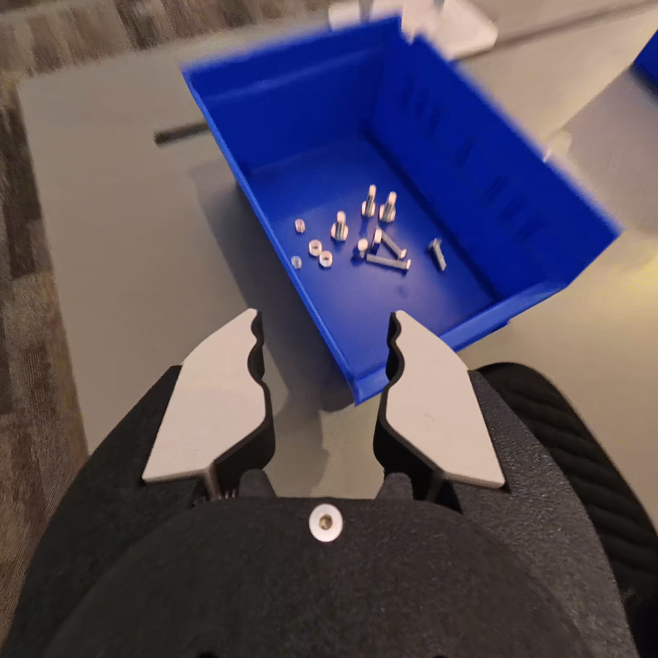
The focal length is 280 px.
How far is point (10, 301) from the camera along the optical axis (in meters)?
1.022

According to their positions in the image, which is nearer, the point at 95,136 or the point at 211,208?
the point at 211,208

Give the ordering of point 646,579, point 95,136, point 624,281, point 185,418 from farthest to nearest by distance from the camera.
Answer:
point 95,136
point 624,281
point 646,579
point 185,418

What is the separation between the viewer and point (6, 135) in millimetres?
1286

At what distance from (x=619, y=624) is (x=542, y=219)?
253mm

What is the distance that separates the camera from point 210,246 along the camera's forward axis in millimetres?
287

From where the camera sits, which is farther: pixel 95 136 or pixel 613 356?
pixel 95 136

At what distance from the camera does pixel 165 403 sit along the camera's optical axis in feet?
0.250

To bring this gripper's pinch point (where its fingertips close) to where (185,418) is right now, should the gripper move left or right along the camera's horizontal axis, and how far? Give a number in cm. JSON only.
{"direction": "left", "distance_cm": 3.7}

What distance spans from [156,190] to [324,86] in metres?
0.208

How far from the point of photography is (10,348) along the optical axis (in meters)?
0.966

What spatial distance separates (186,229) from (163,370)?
15.0cm

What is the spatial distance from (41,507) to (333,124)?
4.098 ft

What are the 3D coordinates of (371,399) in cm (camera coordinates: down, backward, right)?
(6.2, -24.3, 3.8)

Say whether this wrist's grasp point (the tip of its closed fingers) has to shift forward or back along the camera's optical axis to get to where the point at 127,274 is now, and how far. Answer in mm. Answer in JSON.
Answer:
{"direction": "forward", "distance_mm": 128}

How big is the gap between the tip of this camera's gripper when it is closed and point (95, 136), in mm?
402

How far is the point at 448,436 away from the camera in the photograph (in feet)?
0.228

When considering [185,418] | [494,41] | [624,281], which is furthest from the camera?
[494,41]

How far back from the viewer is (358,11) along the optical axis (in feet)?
1.376

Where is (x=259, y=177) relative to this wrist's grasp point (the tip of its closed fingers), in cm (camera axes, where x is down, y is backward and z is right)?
(-16.5, -17.1, -7.9)

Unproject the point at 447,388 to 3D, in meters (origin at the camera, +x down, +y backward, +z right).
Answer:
(0.018, -0.084, 0.036)

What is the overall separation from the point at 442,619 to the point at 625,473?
31.5 cm

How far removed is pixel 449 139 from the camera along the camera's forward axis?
257 mm

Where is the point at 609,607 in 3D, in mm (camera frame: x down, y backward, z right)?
(44, -44, 45)

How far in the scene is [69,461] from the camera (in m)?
0.858

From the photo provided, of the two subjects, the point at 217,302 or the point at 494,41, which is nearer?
the point at 217,302

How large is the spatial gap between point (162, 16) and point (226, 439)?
8.456ft
